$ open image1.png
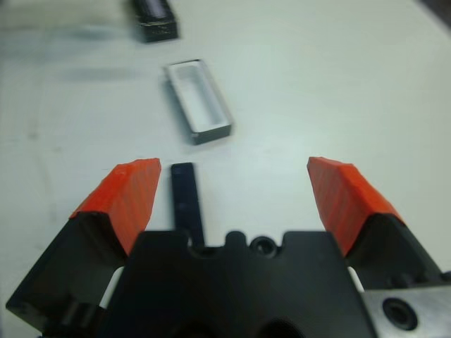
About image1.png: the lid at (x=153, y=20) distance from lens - 26.8 cm
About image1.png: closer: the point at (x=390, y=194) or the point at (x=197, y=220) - the point at (x=197, y=220)
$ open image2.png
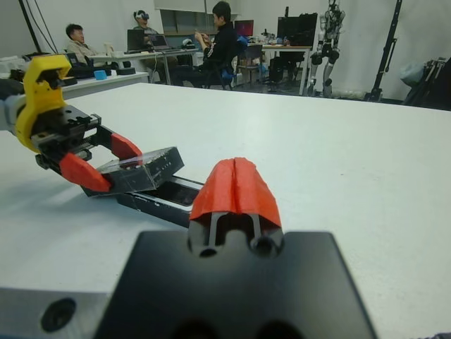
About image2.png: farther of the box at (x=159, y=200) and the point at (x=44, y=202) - the point at (x=44, y=202)
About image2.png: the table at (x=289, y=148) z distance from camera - 34.6 cm
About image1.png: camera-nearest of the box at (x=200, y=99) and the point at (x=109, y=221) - the point at (x=109, y=221)
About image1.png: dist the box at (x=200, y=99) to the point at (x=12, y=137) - 21.1 cm
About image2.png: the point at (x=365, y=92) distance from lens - 273.5 cm
